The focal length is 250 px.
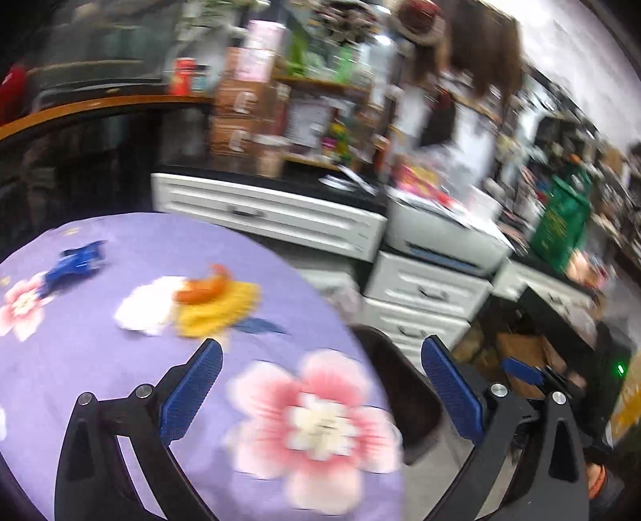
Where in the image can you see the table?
(99, 381)

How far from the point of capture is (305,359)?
9.53 inches

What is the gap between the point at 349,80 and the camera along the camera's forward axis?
2.152 ft

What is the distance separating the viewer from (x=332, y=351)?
25.9 centimetres

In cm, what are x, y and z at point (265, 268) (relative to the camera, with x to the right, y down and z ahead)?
(-8.1, 1.2, 36.1)

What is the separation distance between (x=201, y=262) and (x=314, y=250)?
22.79 inches

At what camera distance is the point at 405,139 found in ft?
2.922

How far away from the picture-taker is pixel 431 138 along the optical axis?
838 mm

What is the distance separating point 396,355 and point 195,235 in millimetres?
463

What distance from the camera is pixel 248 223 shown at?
742mm

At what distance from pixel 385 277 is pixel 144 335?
682 millimetres

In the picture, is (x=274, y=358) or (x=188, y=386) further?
(x=274, y=358)

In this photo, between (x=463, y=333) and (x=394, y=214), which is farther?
(x=463, y=333)

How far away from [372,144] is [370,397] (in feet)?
2.946

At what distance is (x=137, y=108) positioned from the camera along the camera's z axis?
599 mm

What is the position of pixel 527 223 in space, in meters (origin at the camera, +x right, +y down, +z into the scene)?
(0.881, -0.165, 0.775)

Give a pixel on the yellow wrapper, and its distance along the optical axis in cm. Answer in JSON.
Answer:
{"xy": [218, 308], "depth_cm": 24.6}

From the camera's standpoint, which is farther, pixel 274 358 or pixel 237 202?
pixel 237 202

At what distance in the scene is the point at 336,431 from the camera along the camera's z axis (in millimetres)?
179
